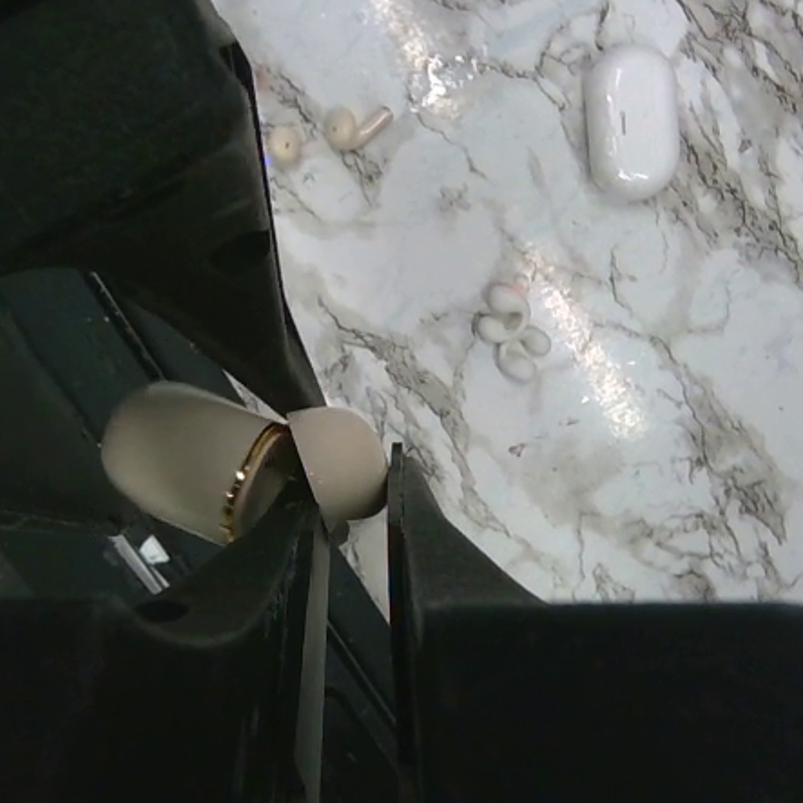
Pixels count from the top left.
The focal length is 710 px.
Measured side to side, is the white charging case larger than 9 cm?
no
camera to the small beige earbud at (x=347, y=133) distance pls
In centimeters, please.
about 32.9 cm
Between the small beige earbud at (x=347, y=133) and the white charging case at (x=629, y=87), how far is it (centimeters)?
about 12.7 cm
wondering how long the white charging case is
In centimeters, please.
about 6.7 cm
